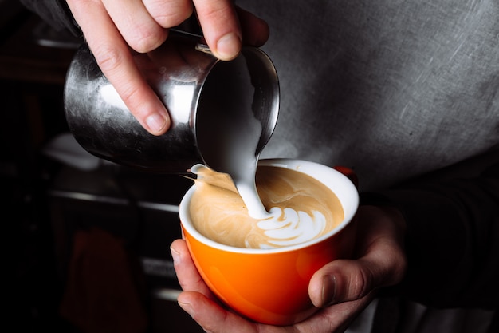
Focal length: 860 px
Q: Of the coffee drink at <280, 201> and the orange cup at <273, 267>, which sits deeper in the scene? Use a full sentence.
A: Checking the coffee drink at <280, 201> against the orange cup at <273, 267>, the farther from the camera turns out to be the coffee drink.
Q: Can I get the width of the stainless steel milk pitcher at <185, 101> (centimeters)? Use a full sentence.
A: The breadth of the stainless steel milk pitcher at <185, 101> is about 7.6 centimeters.
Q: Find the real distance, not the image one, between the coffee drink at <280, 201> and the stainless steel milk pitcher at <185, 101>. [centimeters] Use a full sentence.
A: distance from the coffee drink at <280, 201> to the stainless steel milk pitcher at <185, 101> is roughly 11.4 centimeters
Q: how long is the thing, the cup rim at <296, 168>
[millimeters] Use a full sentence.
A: Based on the photo, the length of the cup rim at <296, 168> is estimated at 103 millimeters.
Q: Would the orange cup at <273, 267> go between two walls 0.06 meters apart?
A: no
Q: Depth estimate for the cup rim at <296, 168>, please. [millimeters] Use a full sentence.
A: The camera sees the cup rim at <296, 168> at a depth of 535 millimeters.
